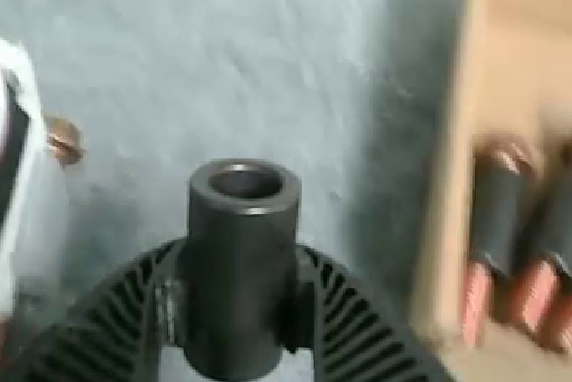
1. What's your best estimate of how long the black sleeve is?
3.9 centimeters
2. Teleop here, how wide is the black sleeve so I can set the jaws?
2.1 centimeters
3. What distance is there between the black sleeve near [242, 258] and the box near [550, 2]?
19.0 centimeters
4. Which is closer: the black sleeve, the box?
the black sleeve
